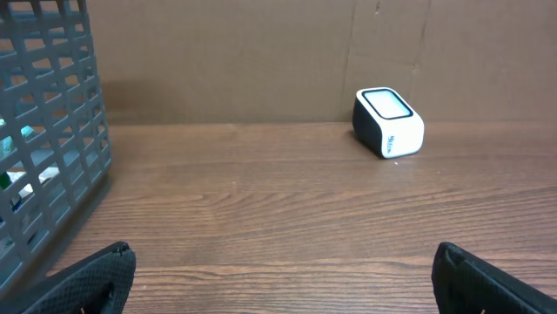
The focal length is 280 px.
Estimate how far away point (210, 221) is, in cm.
35.2
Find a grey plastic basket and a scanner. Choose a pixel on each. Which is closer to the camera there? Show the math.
Grey plastic basket: pixel (52, 149), depth ~ 27.3 cm
Scanner: pixel (388, 122), depth ~ 47.3 cm
Compare the depths: 27.3 < 47.3
Closer to the camera: grey plastic basket
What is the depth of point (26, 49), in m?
0.235
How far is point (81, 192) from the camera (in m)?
0.328
